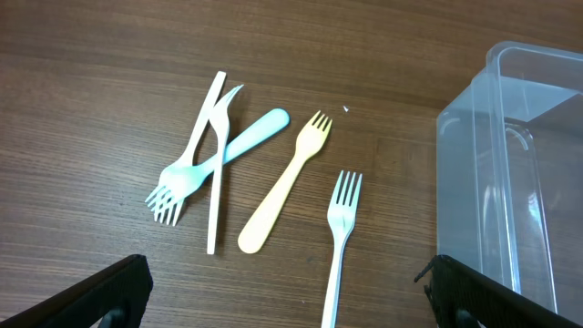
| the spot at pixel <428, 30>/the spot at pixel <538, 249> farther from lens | the spot at pixel <428, 30> |
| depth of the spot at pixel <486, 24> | 38.1 cm |
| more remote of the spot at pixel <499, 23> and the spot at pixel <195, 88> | the spot at pixel <499, 23> |
